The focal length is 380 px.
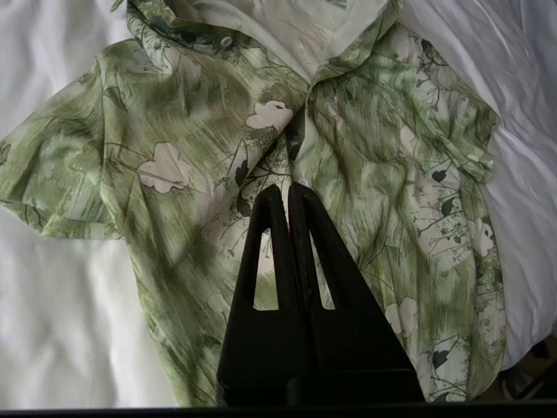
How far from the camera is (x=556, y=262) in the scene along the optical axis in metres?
0.554

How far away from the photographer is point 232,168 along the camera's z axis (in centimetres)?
31.3

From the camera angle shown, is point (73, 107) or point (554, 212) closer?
point (73, 107)

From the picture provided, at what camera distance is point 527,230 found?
0.541 metres

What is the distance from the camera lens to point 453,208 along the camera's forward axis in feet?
1.490

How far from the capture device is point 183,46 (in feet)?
1.100

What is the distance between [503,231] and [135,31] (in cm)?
49.7

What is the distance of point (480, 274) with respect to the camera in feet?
1.550

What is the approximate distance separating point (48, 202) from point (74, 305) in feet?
0.253

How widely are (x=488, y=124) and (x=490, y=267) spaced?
0.202 metres

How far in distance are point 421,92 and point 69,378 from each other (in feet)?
1.607

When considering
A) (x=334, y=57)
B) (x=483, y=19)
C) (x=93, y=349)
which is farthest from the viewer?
(x=483, y=19)

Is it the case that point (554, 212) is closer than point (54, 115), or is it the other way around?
point (54, 115)

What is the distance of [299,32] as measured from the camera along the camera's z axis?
444 mm

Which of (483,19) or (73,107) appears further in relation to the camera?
(483,19)

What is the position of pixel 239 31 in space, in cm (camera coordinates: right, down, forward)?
(-4.1, -17.8, 37.8)

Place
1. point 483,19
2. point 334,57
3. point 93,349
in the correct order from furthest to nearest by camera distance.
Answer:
point 483,19
point 334,57
point 93,349

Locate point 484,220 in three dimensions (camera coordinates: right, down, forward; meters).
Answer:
(0.252, 0.014, 0.487)

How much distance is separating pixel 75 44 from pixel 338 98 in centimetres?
26.8

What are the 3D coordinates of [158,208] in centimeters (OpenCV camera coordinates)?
(-9.1, 0.0, 27.6)

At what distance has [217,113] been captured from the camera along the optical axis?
1.097ft

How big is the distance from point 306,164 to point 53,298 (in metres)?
0.252

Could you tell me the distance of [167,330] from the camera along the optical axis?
261 mm
